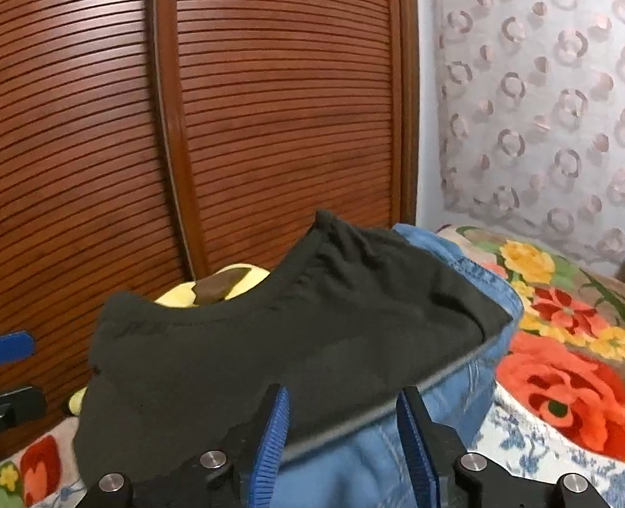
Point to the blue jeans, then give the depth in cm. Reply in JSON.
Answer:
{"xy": [351, 490], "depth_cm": 13.7}

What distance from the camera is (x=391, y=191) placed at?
113.3 cm

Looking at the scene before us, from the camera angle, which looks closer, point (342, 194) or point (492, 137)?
point (342, 194)

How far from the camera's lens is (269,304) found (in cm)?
21.8

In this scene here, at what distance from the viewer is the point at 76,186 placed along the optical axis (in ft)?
1.80

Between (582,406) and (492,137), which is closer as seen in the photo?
(582,406)

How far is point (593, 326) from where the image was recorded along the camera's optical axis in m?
0.70

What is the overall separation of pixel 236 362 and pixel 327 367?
4.5cm

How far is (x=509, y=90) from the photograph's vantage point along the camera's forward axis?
4.895 feet

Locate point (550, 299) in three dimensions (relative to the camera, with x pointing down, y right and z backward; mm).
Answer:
(109, 682, -828)

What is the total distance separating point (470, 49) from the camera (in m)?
1.56

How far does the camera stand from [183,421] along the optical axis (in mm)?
123

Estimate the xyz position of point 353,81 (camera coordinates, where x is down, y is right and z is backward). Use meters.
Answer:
(-0.481, 0.103, -0.880)

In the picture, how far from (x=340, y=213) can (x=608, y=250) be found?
146.6cm

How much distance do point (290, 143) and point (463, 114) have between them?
1413 mm

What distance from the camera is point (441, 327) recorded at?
0.18 m

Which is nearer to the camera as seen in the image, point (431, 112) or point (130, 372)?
point (130, 372)

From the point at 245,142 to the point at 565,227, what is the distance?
1.66 meters
